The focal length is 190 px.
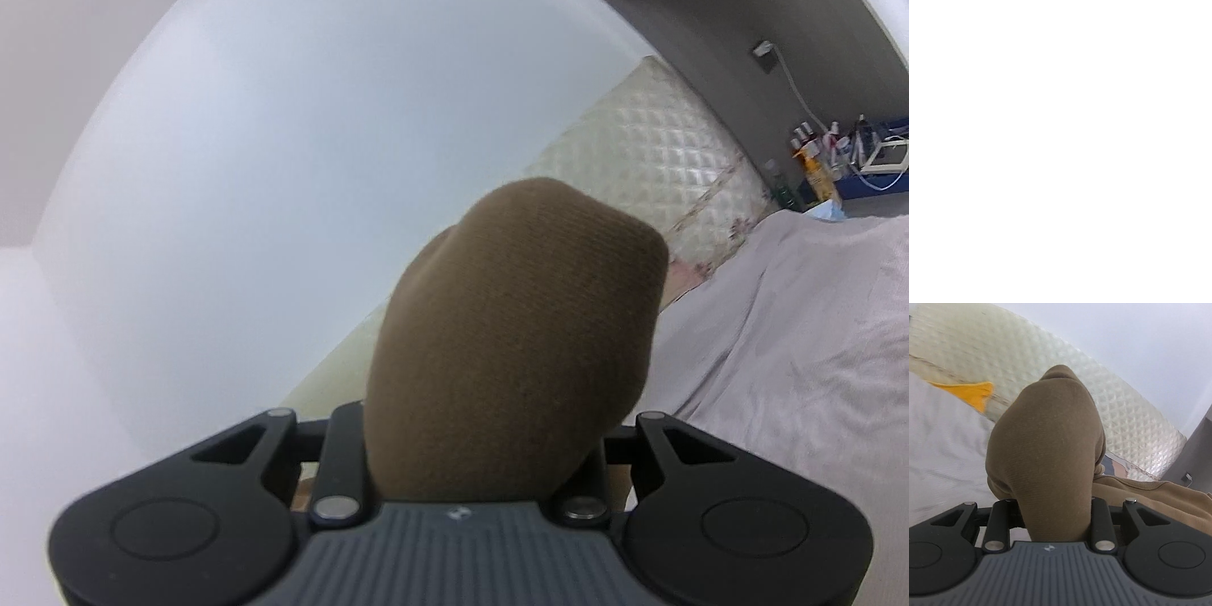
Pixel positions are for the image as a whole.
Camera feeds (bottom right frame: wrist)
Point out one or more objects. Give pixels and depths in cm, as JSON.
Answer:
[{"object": "yellow cloth", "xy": [976, 394], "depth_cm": 67.9}, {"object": "brown knit garment", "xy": [1046, 449], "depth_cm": 8.0}, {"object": "cream quilted mattress", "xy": [1030, 351], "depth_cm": 68.7}]

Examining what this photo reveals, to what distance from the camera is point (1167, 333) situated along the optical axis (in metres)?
0.731

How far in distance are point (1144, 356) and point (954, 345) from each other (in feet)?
2.997

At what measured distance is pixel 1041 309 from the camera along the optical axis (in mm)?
623

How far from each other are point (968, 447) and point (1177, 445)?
1.220 metres

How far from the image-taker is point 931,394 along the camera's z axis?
0.437 meters

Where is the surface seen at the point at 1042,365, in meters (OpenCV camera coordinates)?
(-0.074, -0.378, 0.727)

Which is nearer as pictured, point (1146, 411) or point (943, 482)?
point (943, 482)

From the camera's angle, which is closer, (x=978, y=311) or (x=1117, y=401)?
(x=978, y=311)

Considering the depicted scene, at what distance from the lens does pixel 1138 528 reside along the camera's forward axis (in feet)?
0.232

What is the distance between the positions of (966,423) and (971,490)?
19.7 centimetres

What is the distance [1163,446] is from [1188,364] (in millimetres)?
553

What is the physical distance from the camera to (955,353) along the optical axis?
0.616m

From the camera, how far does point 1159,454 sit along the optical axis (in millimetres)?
1093

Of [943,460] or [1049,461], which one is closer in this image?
[1049,461]

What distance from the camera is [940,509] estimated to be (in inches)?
13.24

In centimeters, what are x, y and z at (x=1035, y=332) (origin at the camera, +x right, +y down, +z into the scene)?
(-9.7, -50.4, 64.5)

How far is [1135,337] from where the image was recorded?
742 millimetres
